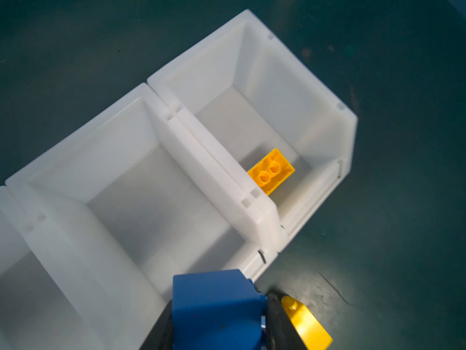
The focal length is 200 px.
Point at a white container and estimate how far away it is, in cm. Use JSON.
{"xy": [245, 96], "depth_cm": 24.5}
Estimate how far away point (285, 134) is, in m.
0.24
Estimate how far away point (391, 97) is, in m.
0.28
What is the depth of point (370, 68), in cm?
28.3
